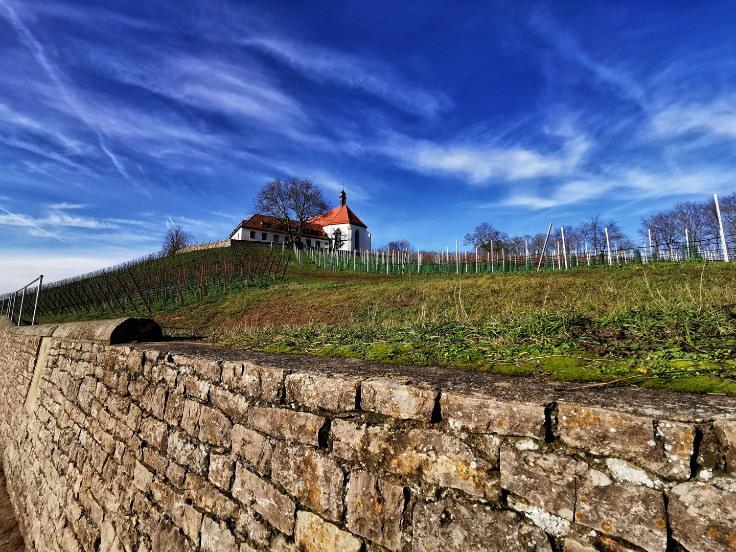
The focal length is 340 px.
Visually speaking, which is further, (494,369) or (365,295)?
(365,295)

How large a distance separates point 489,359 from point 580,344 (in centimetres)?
60

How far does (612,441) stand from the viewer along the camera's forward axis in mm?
1240

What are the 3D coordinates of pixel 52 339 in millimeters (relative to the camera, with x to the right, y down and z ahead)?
(-6073, 1224, 6461)

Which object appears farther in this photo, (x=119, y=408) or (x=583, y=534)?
(x=119, y=408)

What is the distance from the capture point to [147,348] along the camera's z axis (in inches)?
157

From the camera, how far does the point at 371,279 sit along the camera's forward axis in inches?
822

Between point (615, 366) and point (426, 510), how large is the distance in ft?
4.13

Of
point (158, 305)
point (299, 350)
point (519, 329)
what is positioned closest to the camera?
point (519, 329)

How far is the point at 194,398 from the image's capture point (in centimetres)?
307

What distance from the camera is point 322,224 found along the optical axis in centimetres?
5966

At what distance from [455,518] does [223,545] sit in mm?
1944

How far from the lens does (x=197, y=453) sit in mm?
2875

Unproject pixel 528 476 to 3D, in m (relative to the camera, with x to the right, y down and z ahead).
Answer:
(0.67, 0.83, 1.39)

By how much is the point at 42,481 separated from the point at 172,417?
15.0ft

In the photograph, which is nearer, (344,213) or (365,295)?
(365,295)

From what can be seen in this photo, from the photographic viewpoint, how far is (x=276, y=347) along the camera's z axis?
3869 millimetres

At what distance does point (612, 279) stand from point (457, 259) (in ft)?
36.7

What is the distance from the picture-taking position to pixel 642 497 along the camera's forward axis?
1170 mm

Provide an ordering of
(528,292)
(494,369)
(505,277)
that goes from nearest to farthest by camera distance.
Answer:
1. (494,369)
2. (528,292)
3. (505,277)

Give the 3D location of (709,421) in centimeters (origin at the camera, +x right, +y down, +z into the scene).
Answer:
(112, 48, 111)

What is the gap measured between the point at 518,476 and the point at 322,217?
55.1m

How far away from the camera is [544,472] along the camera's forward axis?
4.45ft
